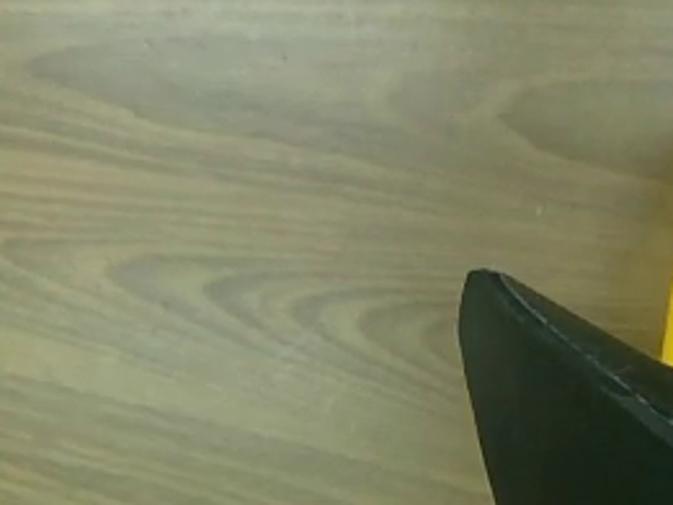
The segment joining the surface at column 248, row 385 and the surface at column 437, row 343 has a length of 62mm.
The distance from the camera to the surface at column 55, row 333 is 343mm.
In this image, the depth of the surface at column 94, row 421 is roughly 343mm.
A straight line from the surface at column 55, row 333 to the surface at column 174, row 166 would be 74mm long.
